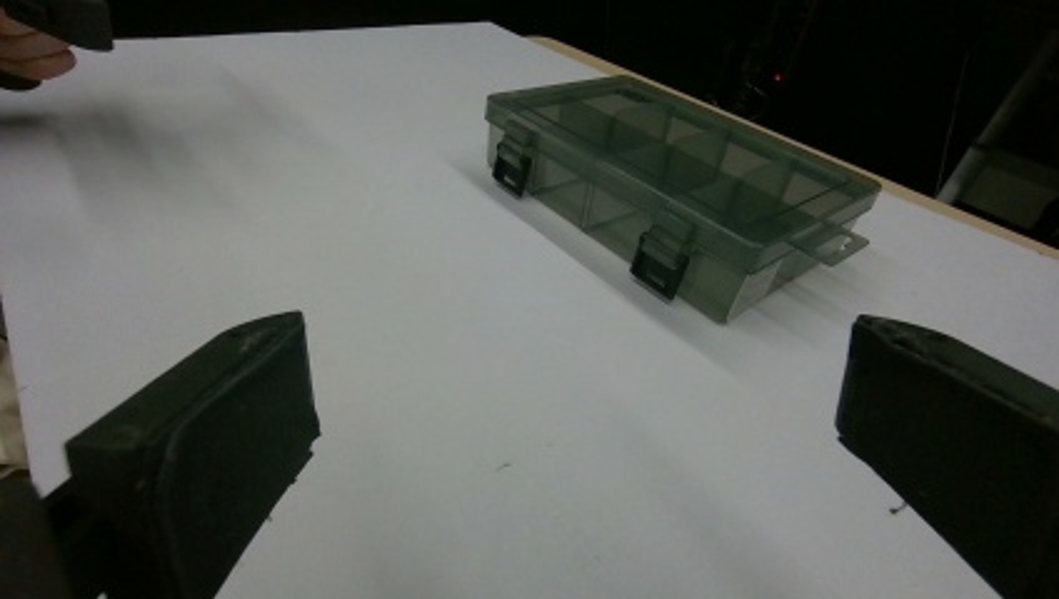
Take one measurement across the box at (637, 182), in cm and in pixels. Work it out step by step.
Real size ≈ 21.0 cm
Endpoints: (487, 118), (829, 265)
Size in the image = sqrt((829 - 487)^2 + (265 - 118)^2) = 372 px
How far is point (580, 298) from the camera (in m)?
0.265
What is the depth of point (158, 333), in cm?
21.6
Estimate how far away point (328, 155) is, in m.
0.352
